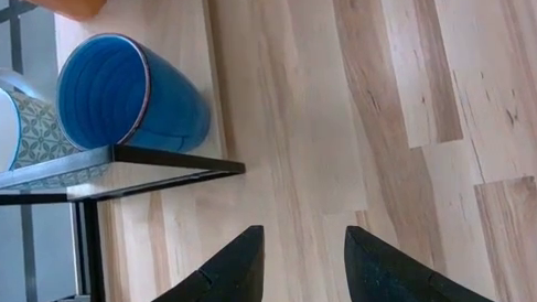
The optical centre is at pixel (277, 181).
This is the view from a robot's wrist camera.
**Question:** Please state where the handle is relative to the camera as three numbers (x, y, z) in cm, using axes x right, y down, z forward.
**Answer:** -24.0, -9.0, 31.3

